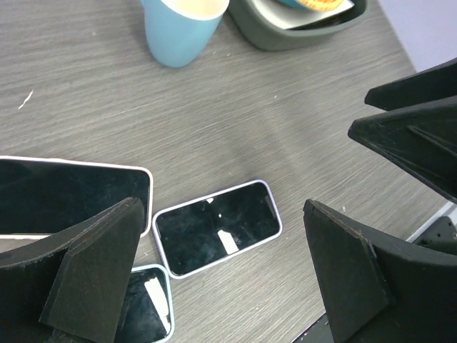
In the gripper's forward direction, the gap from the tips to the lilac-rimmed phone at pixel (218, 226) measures 8 centimeters.
